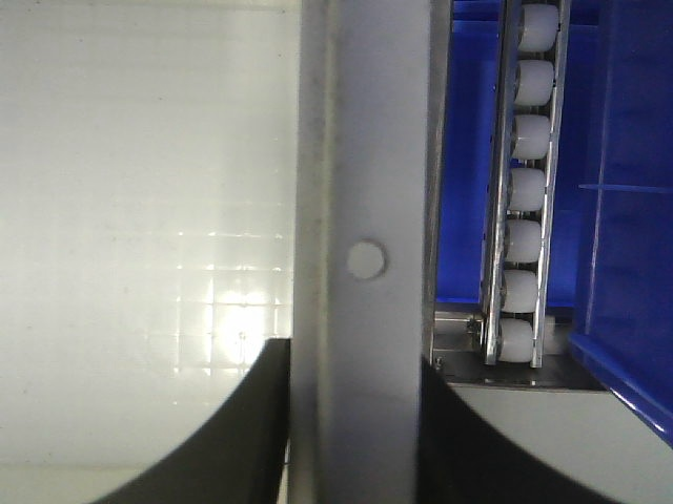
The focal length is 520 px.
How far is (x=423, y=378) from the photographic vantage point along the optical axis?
97 mm

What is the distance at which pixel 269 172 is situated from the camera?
1.018 feet

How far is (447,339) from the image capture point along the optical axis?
0.386 meters

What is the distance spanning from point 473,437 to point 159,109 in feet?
0.853

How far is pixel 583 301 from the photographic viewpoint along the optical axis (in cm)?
33.9

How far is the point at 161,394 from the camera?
0.306m

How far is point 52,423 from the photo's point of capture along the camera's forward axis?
1.020ft

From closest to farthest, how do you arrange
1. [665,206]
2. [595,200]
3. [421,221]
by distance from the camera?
[421,221], [665,206], [595,200]

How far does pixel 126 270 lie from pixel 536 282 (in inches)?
10.23

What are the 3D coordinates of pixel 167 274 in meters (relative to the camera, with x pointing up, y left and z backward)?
(-0.022, 0.093, -0.291)

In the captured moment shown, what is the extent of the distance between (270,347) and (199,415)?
23.6 centimetres

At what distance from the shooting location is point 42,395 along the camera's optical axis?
31.0cm

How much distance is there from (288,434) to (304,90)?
6.4cm

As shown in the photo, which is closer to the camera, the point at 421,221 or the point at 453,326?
the point at 421,221

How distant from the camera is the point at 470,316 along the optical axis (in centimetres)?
38.7

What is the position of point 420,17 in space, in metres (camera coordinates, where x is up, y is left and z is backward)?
(0.033, -0.013, -0.079)

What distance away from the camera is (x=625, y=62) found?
307 millimetres

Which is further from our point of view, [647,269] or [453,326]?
[453,326]

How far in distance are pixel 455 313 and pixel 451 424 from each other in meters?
0.316

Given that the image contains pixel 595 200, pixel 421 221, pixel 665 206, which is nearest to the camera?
pixel 421 221

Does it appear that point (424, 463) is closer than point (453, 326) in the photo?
Yes

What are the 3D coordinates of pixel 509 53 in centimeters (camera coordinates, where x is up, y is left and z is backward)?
(12.2, -11.6, -35.0)
